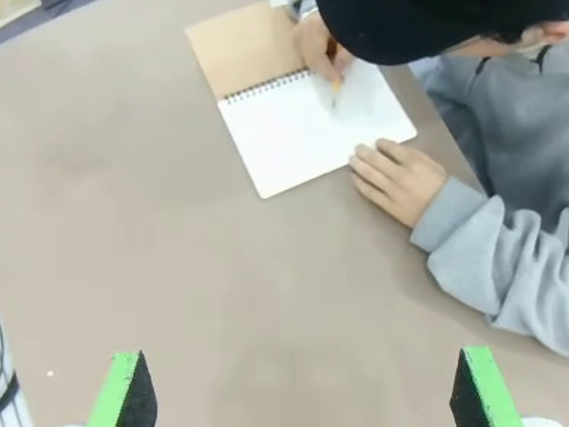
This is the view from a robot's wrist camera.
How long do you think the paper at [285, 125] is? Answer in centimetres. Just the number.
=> 20.6
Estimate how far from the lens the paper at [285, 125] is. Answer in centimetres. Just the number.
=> 64.2
